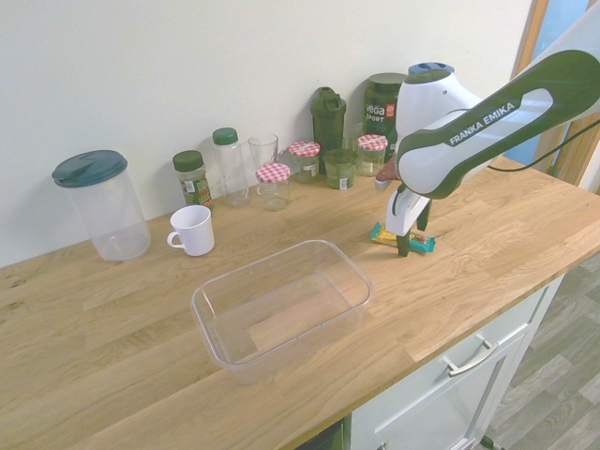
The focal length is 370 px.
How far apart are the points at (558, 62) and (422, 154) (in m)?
0.17
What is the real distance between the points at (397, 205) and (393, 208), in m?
0.01
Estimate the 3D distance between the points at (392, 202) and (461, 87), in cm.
20.0
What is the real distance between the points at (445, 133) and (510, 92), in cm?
8.3
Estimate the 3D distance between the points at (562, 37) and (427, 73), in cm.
21.2
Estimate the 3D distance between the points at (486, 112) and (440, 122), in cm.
10.4
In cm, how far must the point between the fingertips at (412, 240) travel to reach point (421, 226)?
4.1
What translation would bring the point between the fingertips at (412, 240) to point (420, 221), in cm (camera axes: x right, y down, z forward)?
1.9, -3.9, 1.0
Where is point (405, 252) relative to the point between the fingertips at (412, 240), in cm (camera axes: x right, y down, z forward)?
-2.6, 2.3, -3.6
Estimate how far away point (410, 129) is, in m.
0.57
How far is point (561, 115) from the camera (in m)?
0.35
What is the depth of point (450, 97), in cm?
52.1
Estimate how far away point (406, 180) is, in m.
0.51
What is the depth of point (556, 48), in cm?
34.2
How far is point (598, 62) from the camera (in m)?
0.32
